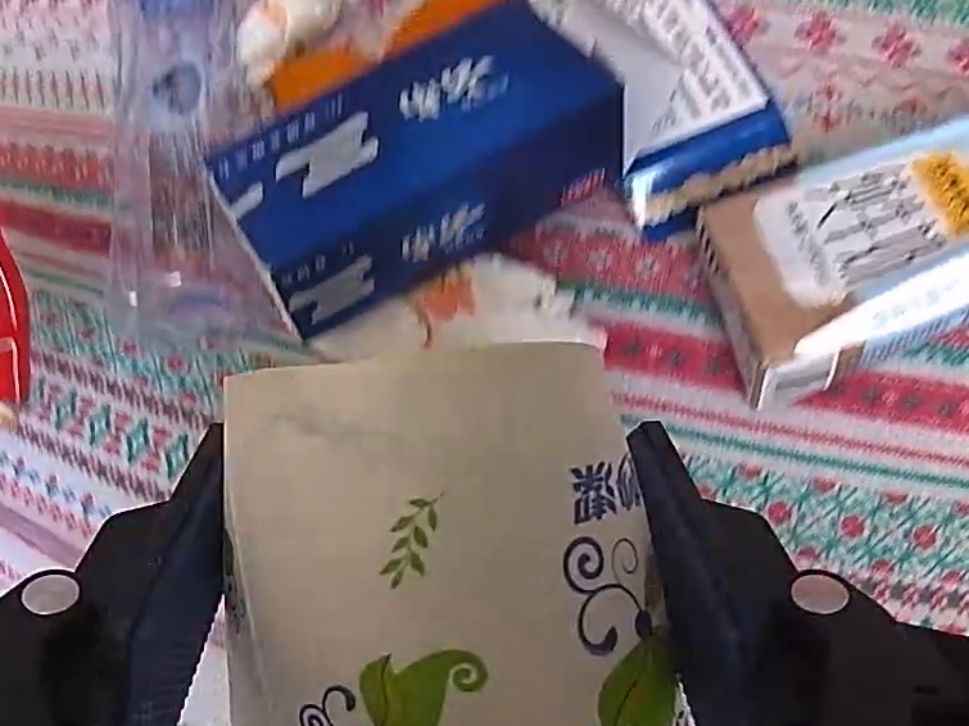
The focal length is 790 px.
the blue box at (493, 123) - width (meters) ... 0.062
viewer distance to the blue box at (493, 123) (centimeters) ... 20.6
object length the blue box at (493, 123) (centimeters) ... 10.7
